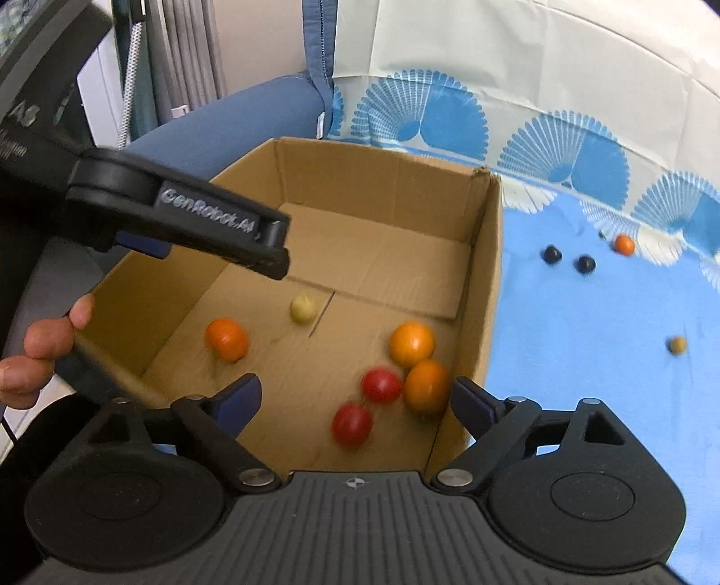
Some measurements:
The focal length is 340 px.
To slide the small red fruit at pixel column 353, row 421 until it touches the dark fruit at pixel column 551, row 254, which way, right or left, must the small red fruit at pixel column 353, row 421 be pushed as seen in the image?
right
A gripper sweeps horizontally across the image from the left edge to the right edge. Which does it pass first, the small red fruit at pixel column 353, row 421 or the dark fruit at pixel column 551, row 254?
the small red fruit
